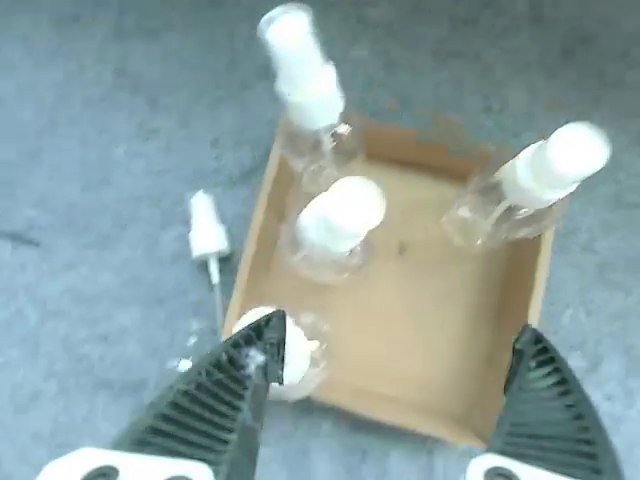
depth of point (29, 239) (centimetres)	29.0
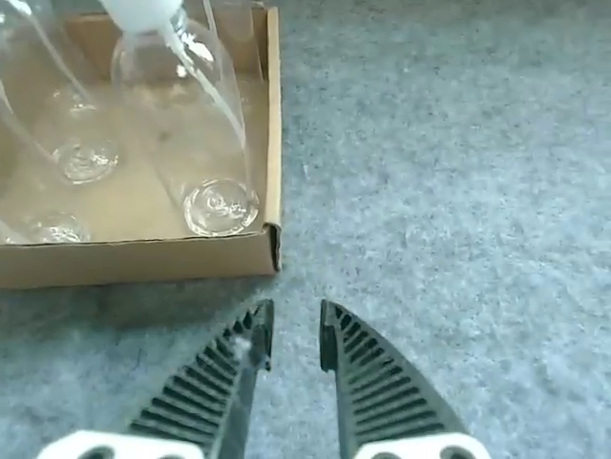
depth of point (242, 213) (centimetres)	21.6
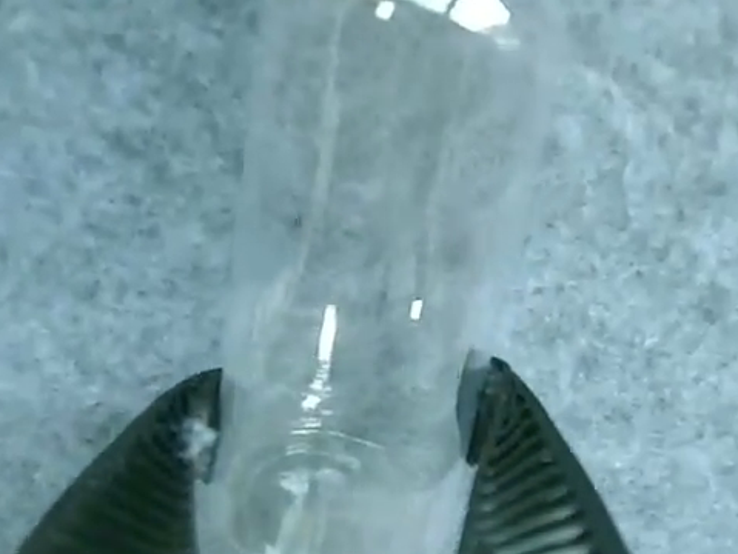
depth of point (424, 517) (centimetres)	13.8
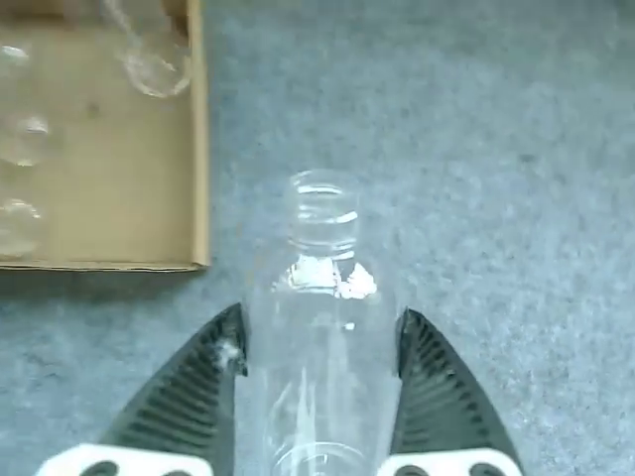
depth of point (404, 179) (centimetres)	28.8
